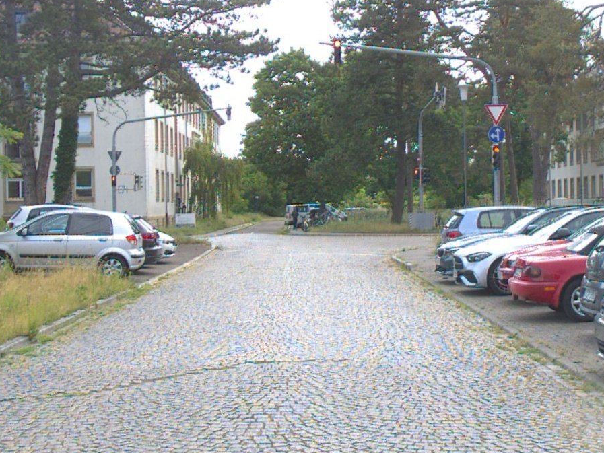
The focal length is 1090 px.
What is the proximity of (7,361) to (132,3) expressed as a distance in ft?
106

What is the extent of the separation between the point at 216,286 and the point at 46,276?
135 inches

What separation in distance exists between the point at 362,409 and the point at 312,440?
122 cm

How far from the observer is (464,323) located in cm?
1455

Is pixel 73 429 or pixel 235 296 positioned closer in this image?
pixel 73 429

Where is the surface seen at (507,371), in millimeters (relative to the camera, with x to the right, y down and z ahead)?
(1934, 1300, 10218)

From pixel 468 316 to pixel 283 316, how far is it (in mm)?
2703

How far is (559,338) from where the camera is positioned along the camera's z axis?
12793mm

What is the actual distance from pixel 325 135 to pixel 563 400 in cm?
7039

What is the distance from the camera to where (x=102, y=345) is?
12.7 metres

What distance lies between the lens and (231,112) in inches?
2489

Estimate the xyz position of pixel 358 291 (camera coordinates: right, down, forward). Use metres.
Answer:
(1.01, 1.09, 19.40)

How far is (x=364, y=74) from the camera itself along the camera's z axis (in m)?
69.1

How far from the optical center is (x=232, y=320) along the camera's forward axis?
1472 centimetres

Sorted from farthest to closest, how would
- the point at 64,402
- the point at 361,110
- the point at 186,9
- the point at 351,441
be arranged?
the point at 361,110 > the point at 186,9 > the point at 64,402 > the point at 351,441

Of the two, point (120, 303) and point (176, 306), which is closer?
point (176, 306)

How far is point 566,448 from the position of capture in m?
6.90

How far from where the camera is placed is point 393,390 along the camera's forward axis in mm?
8995

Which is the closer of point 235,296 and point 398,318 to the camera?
point 398,318

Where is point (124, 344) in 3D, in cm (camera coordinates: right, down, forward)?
(-204, 131, 1265)

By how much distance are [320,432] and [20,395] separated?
10.5ft

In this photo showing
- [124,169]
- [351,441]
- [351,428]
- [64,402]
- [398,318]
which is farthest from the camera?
[124,169]

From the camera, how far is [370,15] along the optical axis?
65.2 m
